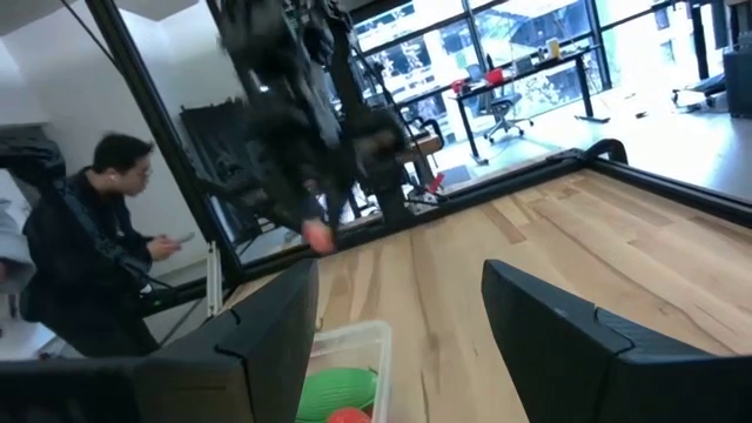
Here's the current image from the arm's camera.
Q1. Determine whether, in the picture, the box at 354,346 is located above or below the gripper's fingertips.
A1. below

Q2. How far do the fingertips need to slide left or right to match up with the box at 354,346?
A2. left by 3.1 centimeters

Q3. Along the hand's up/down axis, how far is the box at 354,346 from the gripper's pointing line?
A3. down by 18.6 centimeters

